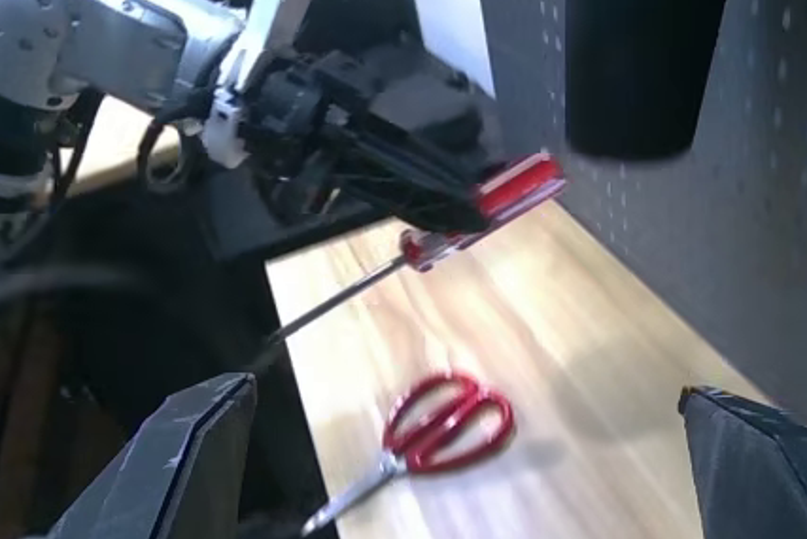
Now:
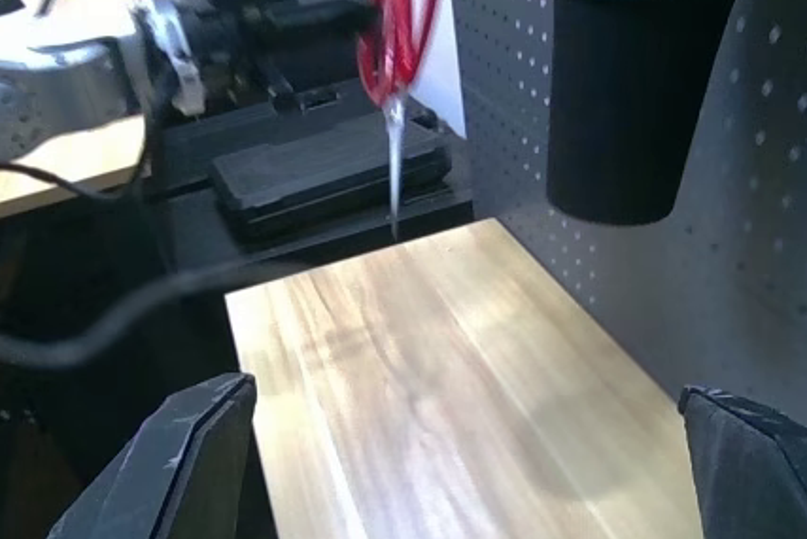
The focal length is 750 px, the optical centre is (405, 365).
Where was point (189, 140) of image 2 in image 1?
hidden
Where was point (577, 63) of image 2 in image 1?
[588, 6]
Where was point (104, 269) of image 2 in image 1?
[150, 248]
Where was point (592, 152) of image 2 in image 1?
[608, 94]
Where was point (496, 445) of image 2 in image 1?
[533, 395]
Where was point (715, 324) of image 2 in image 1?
[747, 263]
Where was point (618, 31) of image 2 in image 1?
out of view
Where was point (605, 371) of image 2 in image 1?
[641, 319]
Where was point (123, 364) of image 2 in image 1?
[174, 339]
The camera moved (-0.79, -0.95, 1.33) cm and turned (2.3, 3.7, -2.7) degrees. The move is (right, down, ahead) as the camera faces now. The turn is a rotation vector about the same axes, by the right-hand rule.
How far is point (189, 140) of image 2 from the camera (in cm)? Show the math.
In image 1: hidden, so can't triangulate
Depth by eye ≈ 137.3 cm
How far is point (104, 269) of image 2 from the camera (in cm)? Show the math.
In image 1: (150, 248)
Lens distortion: small
Corrected for the turn = (150, 248) rotated by (-2.3, -3.7, 2.7) degrees = (102, 263)
Disparity in y = 263 − 269 = -6 px, too small to triangulate
Depth by eye ≈ 91.5 cm
